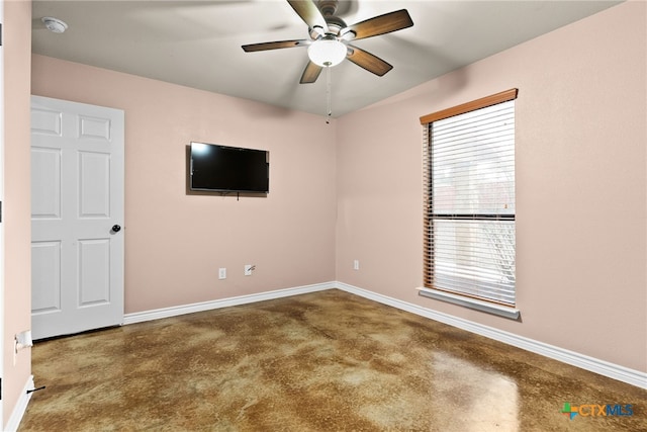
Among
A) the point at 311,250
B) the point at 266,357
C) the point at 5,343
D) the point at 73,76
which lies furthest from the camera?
the point at 311,250

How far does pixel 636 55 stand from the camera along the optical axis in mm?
2051

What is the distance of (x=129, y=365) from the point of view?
2.28 metres

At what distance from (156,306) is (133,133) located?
1.72m

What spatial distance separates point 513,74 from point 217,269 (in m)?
3.39

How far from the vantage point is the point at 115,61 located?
113 inches

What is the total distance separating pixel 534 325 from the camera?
2535 mm

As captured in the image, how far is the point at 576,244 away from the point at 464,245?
0.90 metres

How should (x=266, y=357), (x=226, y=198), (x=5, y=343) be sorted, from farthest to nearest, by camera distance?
(x=226, y=198), (x=266, y=357), (x=5, y=343)

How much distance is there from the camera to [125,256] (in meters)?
3.15

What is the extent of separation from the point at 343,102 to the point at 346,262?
2.07 metres

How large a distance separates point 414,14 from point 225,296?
3.23 metres

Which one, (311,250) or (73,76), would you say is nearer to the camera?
(73,76)

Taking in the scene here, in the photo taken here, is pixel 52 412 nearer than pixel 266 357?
Yes

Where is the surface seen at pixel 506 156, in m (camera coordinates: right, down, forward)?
(1.53, -0.50, 2.73)

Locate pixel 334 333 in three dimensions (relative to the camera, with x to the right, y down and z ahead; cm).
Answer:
(9, 103, 290)

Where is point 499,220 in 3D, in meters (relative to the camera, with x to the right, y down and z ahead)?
(1.50, 0.03, 2.80)

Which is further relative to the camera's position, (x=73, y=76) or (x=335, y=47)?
(x=73, y=76)

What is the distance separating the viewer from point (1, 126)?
1.42 m

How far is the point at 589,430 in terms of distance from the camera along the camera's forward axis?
5.29 feet

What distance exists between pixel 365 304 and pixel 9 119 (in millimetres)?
3363

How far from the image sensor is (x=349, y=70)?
3.07 m

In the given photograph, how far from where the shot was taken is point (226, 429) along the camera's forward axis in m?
1.61
